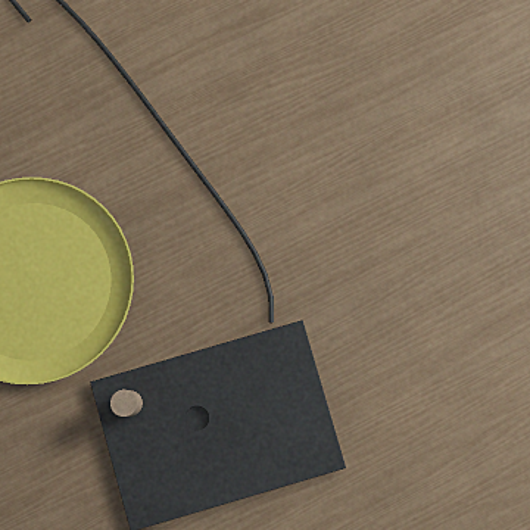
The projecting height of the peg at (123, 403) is 3.1 centimeters.
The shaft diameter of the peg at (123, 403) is 1.8 centimeters.
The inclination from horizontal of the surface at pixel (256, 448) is 0°.
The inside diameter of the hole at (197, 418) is 1.7 centimeters.
